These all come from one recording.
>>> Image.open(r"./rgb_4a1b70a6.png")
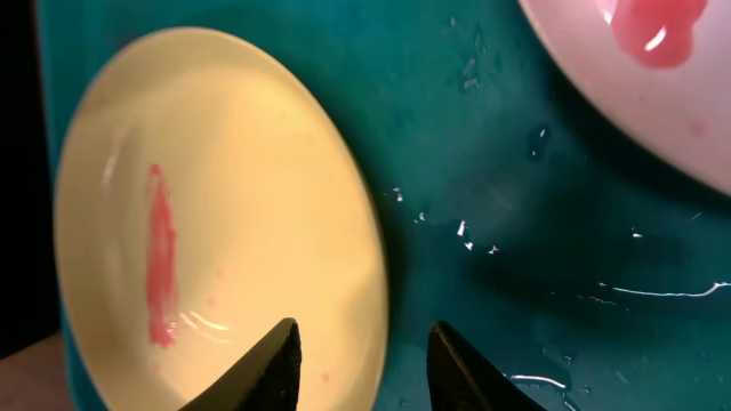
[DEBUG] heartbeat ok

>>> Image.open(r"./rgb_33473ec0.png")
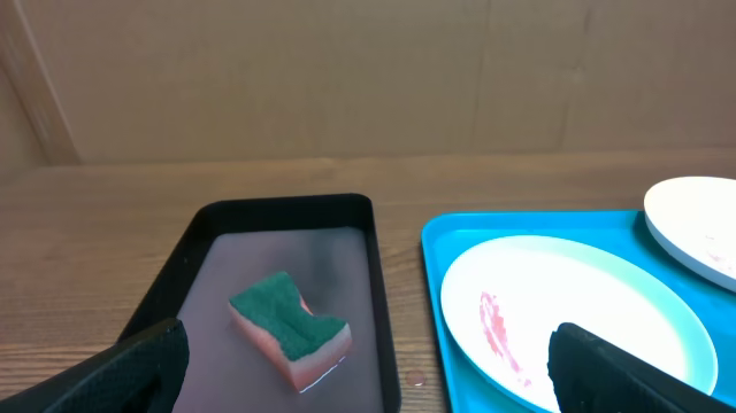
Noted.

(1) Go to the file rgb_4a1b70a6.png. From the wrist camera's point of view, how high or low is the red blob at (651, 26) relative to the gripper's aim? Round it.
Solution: Up by 7 cm.
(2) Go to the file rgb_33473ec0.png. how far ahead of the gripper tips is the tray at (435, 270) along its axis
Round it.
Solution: Around 23 cm.
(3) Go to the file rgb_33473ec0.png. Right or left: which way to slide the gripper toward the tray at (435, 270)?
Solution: Right.
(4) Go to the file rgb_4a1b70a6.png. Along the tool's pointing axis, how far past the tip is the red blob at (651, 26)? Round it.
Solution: Around 2 cm.
